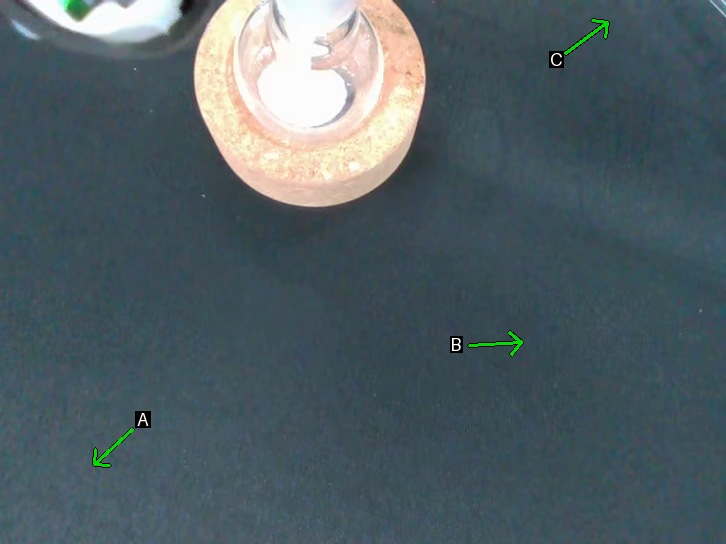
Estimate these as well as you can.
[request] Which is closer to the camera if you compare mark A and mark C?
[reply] That's mark A.
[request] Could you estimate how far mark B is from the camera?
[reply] It's roughly 25.2cm from the lens.
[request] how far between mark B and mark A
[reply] Looks like 15.4cm.
